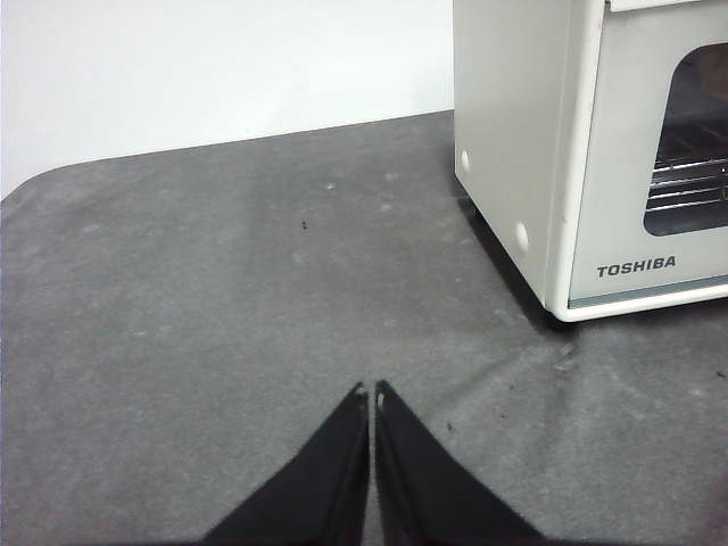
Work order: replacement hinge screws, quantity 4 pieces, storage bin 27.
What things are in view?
A pale Toshiba appliance, a dark grey surface, gripper fingers

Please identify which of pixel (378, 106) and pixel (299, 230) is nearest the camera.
pixel (299, 230)

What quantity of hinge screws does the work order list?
4 pieces

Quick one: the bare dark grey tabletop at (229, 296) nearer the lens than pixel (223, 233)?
yes

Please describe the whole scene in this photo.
A pale toaster oven or similar appliance stands at the right on a dark grey, speckled surface. The rest of the surface is mostly bare, with a plain white background behind it. Dark, blurry gripper fingers reach in from the bottom edge.

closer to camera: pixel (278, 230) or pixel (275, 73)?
pixel (278, 230)

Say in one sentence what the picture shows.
The picture shows a gripper over a mostly empty dark grey surface with a pale oven-like appliance at the right.

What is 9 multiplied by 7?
63

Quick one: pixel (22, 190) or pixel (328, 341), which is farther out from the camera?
pixel (22, 190)

